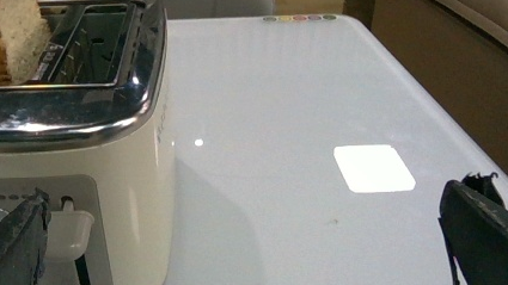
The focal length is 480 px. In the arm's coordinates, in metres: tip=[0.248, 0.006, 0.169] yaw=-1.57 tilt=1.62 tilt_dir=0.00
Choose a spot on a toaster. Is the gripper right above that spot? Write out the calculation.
Toaster: at (43, 144)
Where the gripper would land: below the picture
Gap right in the picture ≈ -0.086 m
Gap up in the picture ≈ 0.132 m
Picture right, in the arm's axes = (cos(yaw), sin(yaw)) = (cos(-1.57), sin(-1.57)) = (0.001, -1.000)
Picture up, in the arm's axes = (-sin(yaw), cos(yaw)) = (1.000, 0.001)
Move = gap right × picture right + gap up × picture up = -0.086 × (0.001, -1.000) + 0.132 × (1.000, 0.001) = (0.132, 0.086) m
New position = tip + move = (0.248, 0.006) + (0.132, 0.086) = (0.380, 0.092) m
Length of the move = √(0.132² + 0.086²) = 0.158 m
Lined up (within 0.02 m)? 0.158 ≥ 0.02, so no
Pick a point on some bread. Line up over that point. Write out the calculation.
Bread: at (12, 31)
Where the gripper would land: below the picture
Gap right in the picture ≈ -0.136 m
Gap up in the picture ≈ 0.247 m
Picture right, in the arm's axes = (cos(yaw), sin(yaw)) = (cos(-1.57), sin(-1.57)) = (0.001, -1.000)
Picture up, in the arm's axes = (-sin(yaw), cos(yaw)) = (1.000, 0.001)
Move = gap right × picture right + gap up × picture up = -0.136 × (0.001, -1.000) + 0.247 × (1.000, 0.001) = (0.247, 0.136) m
New position = tip + move = (0.248, 0.006) + (0.247, 0.136) = (0.495, 0.142) m
Length of the move = √(0.247² + 0.136²) = 0.282 m
Lined up before moving (within 0.02 m)? 0.282 ≥ 0.02, so no
